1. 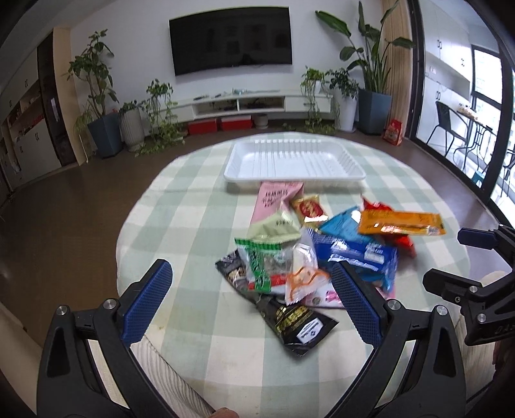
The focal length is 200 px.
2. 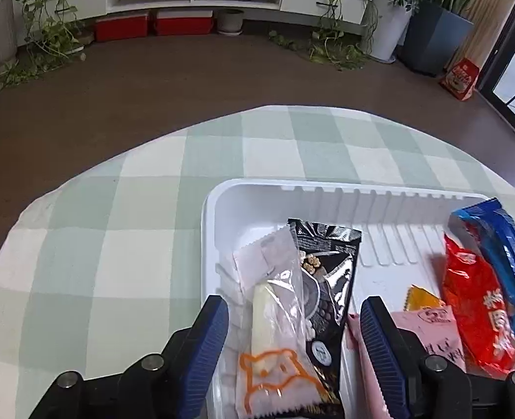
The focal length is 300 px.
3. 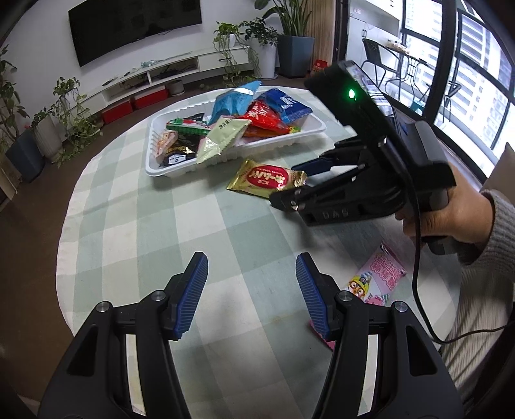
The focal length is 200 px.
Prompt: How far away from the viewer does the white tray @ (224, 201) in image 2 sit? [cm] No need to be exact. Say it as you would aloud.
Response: twenty centimetres

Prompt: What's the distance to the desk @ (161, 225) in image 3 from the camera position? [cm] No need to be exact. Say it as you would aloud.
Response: twenty-two centimetres

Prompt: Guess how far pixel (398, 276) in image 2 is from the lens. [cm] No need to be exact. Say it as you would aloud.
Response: twenty-one centimetres

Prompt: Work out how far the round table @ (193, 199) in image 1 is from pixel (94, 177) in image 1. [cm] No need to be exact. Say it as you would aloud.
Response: two hundred four centimetres

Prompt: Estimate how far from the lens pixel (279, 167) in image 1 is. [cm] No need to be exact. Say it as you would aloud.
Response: forty-four centimetres

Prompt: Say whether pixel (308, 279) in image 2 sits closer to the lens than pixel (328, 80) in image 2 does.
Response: yes

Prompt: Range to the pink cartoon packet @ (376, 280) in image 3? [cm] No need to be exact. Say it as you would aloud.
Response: sixteen centimetres

